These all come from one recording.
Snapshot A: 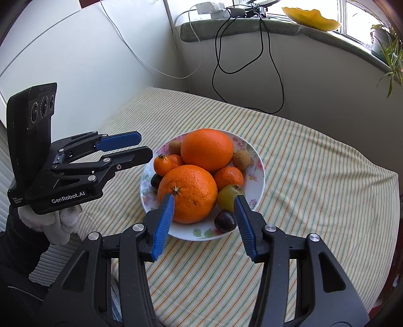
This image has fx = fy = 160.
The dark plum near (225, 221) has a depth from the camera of 15.4 centimetres.
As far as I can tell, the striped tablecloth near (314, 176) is 20.2 centimetres from the camera.
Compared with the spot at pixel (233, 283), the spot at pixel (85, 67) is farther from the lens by 14.6 centimetres.
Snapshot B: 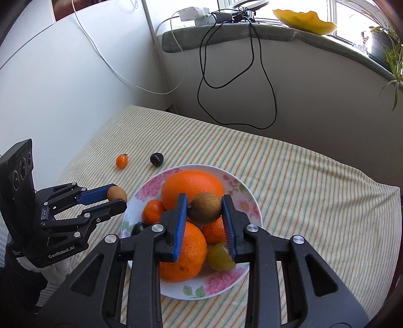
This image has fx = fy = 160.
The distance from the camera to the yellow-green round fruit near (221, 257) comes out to 12.5 centimetres.
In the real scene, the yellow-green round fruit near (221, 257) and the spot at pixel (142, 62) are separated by 57.7 centimetres, point to point.
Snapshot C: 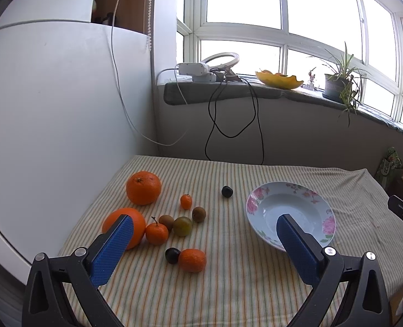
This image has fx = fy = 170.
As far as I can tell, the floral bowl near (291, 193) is 31.5 centimetres from the camera.
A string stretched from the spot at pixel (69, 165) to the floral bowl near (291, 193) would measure 44.6 centimetres.
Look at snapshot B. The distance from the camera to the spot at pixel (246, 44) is 30.0 centimetres.
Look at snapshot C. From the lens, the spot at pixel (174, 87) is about 55.8 centimetres away.
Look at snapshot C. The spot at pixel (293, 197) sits 30.9 centimetres from the camera.
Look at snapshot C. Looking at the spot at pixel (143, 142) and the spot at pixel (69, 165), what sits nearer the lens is the spot at pixel (69, 165).
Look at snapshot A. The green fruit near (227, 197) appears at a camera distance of 16.6 centimetres.
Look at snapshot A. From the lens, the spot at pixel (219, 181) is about 19.1 centimetres away.
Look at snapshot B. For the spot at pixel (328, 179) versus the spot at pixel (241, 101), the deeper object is the spot at pixel (241, 101).
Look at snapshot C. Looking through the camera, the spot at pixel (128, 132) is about 45.5 centimetres away.
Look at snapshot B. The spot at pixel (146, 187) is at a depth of 21.2 centimetres.
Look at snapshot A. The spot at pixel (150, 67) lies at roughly 46.8 centimetres from the camera.
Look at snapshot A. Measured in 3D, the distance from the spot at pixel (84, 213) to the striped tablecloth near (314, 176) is 43.2 centimetres.
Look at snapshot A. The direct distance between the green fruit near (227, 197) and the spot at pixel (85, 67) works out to 49.3 centimetres.
